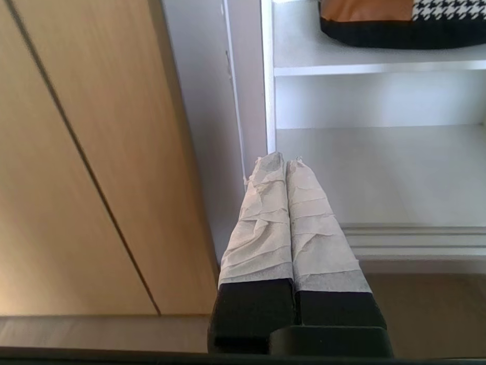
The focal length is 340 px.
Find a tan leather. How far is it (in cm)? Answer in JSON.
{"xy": [349, 4], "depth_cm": 62.5}
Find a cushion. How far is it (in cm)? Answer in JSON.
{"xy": [407, 18], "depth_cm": 61.1}
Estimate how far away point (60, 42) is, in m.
0.406
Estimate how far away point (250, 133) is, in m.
0.649
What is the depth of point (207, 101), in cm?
55.3
